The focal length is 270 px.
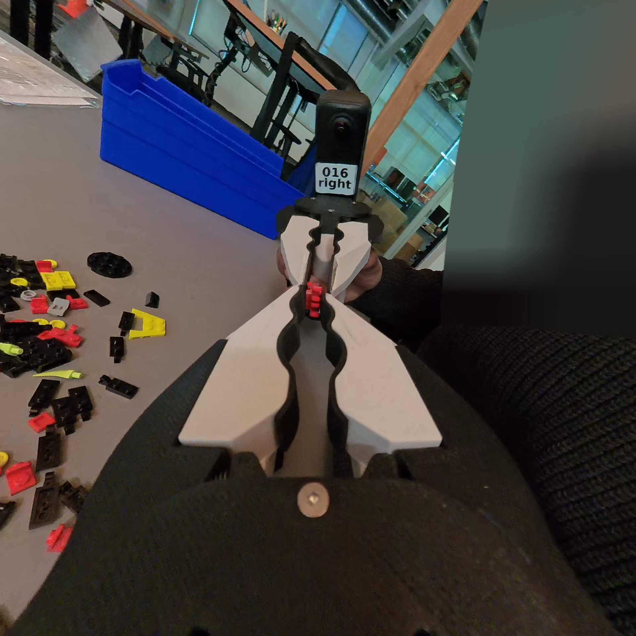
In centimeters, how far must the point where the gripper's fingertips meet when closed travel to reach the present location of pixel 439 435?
10.2

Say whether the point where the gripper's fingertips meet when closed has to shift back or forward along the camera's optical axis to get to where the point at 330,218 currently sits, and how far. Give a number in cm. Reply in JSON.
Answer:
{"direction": "forward", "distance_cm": 8.6}

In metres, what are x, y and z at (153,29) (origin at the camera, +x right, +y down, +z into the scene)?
(-1.593, -2.784, 2.579)

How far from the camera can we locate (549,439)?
0.488 ft

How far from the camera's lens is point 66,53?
6.899 feet

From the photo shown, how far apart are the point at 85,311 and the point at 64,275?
0.121 ft

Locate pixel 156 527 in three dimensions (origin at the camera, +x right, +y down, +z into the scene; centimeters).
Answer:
(-2.8, 3.6, 4.6)

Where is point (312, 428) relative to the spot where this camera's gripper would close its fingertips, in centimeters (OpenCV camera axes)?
(-0.5, 11.5, 9.2)

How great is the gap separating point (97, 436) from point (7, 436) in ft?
0.12

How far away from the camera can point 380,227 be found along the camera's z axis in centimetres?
22.3

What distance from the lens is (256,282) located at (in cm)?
36.6

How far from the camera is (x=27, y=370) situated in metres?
0.15

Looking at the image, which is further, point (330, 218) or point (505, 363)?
point (330, 218)

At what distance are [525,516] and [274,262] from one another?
1.391 feet

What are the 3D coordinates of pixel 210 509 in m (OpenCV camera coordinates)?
(-0.020, 0.035, 0.049)

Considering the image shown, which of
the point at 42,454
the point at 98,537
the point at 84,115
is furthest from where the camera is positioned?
the point at 84,115

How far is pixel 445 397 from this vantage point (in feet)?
0.25

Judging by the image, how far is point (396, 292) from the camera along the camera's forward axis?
0.37m

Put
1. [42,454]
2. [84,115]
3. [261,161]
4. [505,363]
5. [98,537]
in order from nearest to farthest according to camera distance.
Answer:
[98,537]
[42,454]
[505,363]
[84,115]
[261,161]

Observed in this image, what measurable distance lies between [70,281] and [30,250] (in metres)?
0.04

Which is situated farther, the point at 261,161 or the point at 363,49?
the point at 363,49

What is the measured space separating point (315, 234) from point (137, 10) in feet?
14.26

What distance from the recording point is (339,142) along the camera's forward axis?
231mm

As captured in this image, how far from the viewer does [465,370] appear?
0.722ft

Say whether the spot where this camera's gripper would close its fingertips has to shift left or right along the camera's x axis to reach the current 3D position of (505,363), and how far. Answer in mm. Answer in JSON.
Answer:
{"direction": "right", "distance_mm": 132}

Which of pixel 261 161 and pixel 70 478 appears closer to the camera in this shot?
pixel 70 478

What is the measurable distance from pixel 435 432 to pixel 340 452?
169 mm
